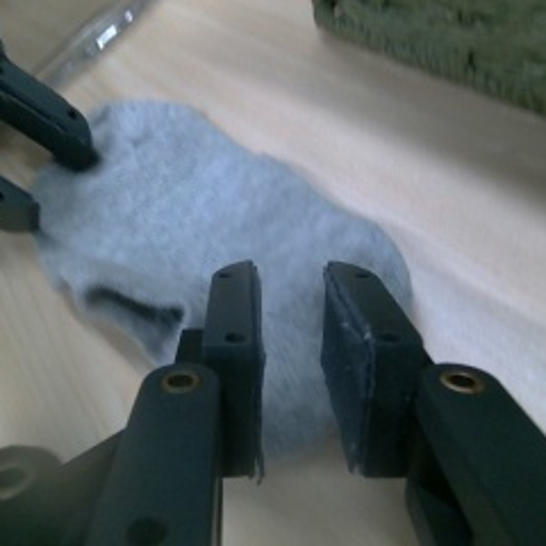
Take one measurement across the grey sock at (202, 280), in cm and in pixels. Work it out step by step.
Real size ~ 6.7 cm
Endpoints: (148, 352), (287, 169)
Size in the image = sqrt((287 - 148)**2 + (352 - 169)**2) = 230 px
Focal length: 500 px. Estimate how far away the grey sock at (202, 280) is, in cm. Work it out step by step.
Distance from the camera = focal length * real size / size in the image = 500 * 6.7 / 230 = 14.6 cm
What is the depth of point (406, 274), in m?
0.12
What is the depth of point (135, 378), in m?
0.14
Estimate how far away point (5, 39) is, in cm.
25.8
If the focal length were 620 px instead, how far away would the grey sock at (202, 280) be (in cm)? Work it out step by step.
Distance from the camera = focal length * real size / size in the image = 620 * 6.7 / 230 = 18.1 cm
